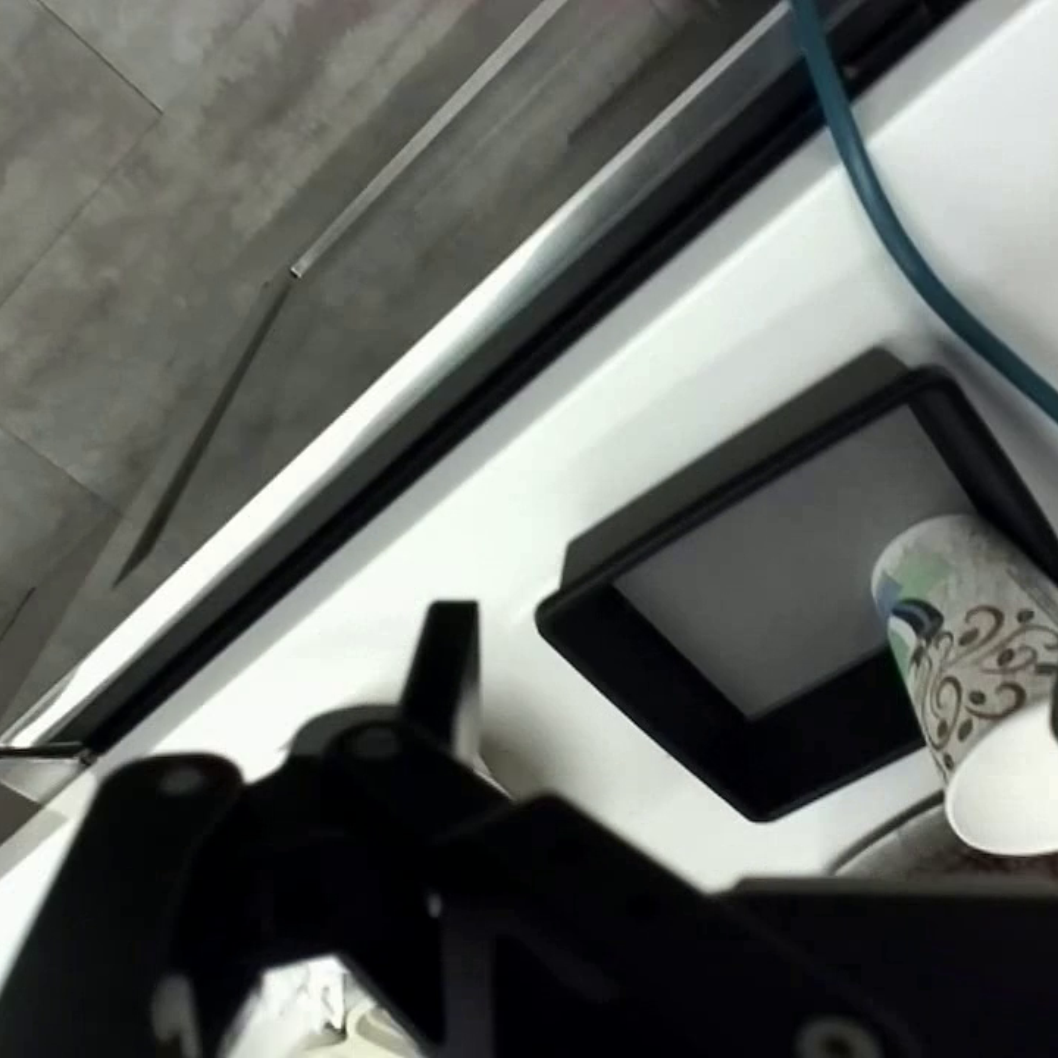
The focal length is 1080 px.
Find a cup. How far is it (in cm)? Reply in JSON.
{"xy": [970, 604], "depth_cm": 39.5}
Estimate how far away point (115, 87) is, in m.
1.180
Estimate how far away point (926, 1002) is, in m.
0.083
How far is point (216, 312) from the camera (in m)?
1.333
